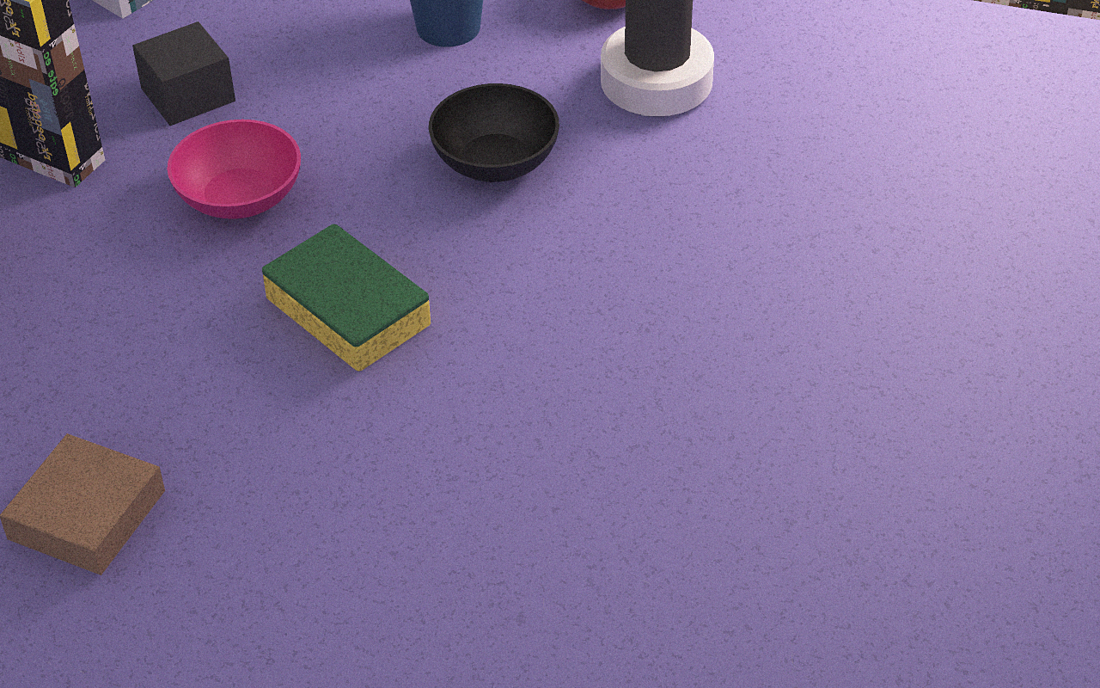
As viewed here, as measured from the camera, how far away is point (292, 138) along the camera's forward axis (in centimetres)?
157.3

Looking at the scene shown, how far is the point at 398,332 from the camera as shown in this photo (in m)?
1.448

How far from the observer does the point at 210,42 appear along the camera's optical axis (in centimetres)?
164.1

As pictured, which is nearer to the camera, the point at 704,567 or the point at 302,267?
the point at 704,567

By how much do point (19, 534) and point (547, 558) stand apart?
35.5 cm

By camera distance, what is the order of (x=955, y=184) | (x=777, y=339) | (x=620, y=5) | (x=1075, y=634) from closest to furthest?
(x=1075, y=634) < (x=777, y=339) < (x=955, y=184) < (x=620, y=5)

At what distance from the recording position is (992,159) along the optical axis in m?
1.598

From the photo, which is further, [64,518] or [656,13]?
[656,13]

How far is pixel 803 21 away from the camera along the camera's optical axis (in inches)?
68.10

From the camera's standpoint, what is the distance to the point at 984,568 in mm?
1310

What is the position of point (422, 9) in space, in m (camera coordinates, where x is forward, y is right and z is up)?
(1.684, -0.109, 0.285)

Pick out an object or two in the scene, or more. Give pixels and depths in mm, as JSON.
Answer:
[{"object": "sponge", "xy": [346, 297], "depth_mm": 1451}]

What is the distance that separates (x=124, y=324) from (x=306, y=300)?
5.70 inches

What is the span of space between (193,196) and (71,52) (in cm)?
14.4

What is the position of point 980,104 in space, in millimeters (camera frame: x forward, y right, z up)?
(1647, 360, 200)

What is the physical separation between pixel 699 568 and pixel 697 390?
161 millimetres

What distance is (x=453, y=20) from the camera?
1686 mm

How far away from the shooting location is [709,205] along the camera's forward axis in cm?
156.3
